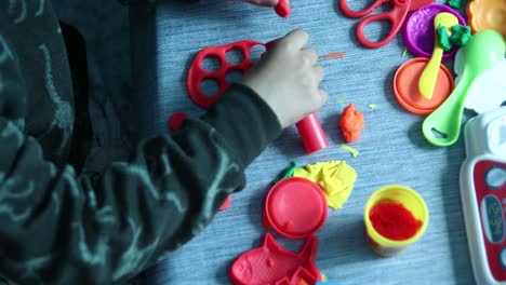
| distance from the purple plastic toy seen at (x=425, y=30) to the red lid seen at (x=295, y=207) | 23.0 cm |
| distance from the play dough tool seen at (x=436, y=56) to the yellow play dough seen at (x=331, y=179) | 16.7 cm |
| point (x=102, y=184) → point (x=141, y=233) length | 5.5 cm |
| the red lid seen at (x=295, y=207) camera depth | 75.8 cm |
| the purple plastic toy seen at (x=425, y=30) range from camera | 82.6 cm |
